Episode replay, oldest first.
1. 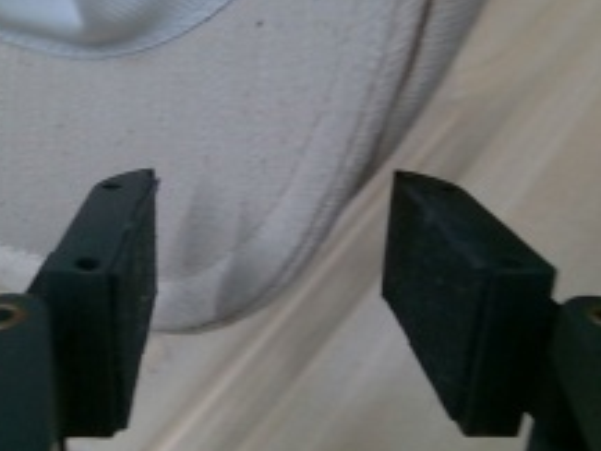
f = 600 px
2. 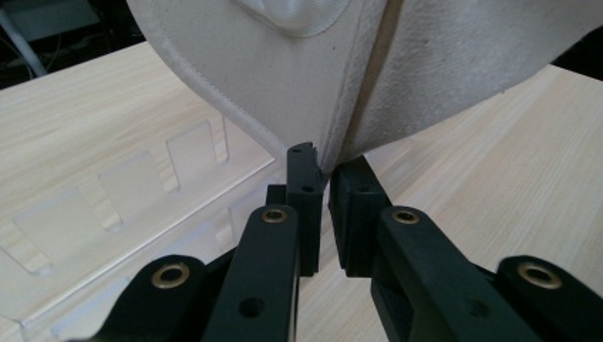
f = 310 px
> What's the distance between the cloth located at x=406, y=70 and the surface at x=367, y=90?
The segment joining the cloth located at x=406, y=70 and the surface at x=367, y=90 has a length of 1.1 cm.
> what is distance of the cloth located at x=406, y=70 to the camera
The cloth located at x=406, y=70 lies at roughly 8.0 cm from the camera.
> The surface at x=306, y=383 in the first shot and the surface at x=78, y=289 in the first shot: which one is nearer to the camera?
Of the surface at x=306, y=383 in the first shot and the surface at x=78, y=289 in the first shot, the one in front from the camera's view is the surface at x=78, y=289 in the first shot.
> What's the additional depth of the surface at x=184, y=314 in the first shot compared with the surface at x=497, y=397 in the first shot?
The extra depth of the surface at x=184, y=314 in the first shot over the surface at x=497, y=397 in the first shot is 7.2 cm.
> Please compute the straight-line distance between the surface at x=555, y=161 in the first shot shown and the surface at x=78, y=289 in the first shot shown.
The distance from the surface at x=555, y=161 in the first shot shown to the surface at x=78, y=289 in the first shot shown is 23.7 cm.
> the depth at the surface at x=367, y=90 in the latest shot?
The surface at x=367, y=90 in the latest shot has a depth from the camera of 8.4 cm.
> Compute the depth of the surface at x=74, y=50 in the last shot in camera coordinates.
The distance from the camera to the surface at x=74, y=50 in the last shot is 141.5 cm.
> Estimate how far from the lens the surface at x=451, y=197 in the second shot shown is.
The camera's distance to the surface at x=451, y=197 in the second shot shown comes out to 23.4 cm.
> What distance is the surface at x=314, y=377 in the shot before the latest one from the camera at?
The surface at x=314, y=377 in the shot before the latest one has a depth from the camera of 23.6 cm.
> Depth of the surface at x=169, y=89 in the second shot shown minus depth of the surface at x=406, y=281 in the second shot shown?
The surface at x=169, y=89 in the second shot shown sits deeper in the scene than the surface at x=406, y=281 in the second shot shown, by 27.2 cm.
